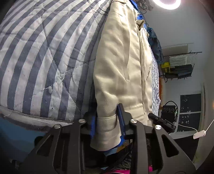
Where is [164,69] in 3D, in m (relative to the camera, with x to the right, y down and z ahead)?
(1.993, -0.539, 2.322)

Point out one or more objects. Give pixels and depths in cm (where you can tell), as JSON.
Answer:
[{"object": "blue-and-white striped quilt", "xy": [40, 53], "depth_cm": 6.7}, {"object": "beige jacket", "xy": [120, 60], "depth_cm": 12.6}, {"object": "wire shelf", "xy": [183, 54]}, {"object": "dark blue garment", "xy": [155, 44], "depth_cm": 53.7}]

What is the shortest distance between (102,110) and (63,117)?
0.05 metres

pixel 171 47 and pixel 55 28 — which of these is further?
pixel 171 47

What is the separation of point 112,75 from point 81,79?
4.3 cm

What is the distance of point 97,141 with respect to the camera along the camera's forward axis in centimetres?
9.3

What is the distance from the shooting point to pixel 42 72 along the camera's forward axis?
0.07 metres

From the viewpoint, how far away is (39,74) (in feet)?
0.23

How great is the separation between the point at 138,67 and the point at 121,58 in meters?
0.09

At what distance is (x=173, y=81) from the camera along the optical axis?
9.392 feet

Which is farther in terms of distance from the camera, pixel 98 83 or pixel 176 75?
pixel 176 75

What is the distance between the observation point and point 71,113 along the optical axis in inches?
3.77

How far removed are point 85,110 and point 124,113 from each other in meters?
0.06

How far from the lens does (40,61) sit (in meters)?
0.07

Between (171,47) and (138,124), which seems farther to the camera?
(171,47)

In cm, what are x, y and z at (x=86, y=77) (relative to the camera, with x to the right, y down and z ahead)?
(-2.9, -1.1, 11.5)

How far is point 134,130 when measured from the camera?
69 mm

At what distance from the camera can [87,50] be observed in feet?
0.38
